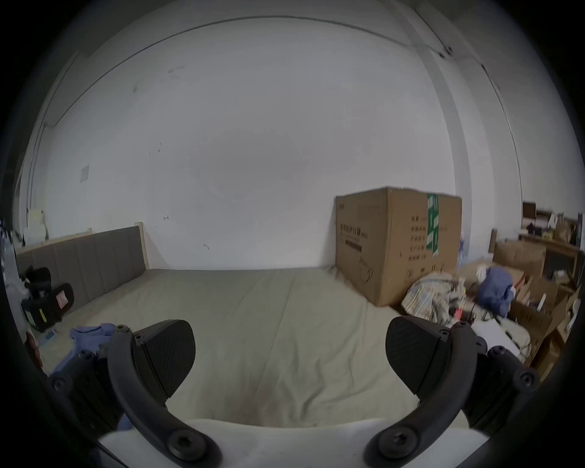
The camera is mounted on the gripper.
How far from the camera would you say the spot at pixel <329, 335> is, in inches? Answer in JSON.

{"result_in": 19.7}

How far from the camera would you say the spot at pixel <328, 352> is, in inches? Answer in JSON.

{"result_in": 16.5}

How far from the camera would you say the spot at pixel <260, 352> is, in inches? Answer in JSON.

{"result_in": 16.6}

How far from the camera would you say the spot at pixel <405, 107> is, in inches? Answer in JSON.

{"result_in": 42.5}

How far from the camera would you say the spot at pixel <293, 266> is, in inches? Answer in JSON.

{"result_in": 47.9}

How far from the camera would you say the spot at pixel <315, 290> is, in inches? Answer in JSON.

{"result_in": 33.0}

